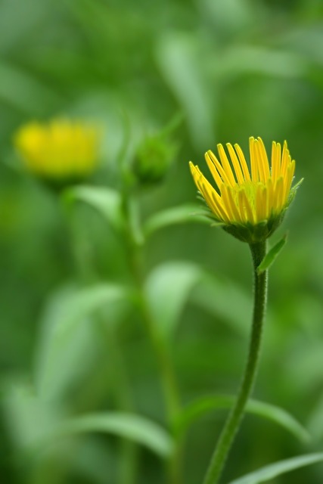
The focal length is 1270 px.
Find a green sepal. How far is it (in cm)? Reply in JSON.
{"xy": [271, 255], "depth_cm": 35.1}
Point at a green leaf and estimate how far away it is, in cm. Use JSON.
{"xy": [251, 408], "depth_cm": 41.7}
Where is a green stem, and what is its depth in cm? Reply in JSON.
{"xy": [153, 330], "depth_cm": 50.8}
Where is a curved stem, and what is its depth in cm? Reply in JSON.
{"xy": [249, 370], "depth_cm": 36.8}
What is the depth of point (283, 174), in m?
0.351
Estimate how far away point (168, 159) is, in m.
0.480
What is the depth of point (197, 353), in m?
0.611
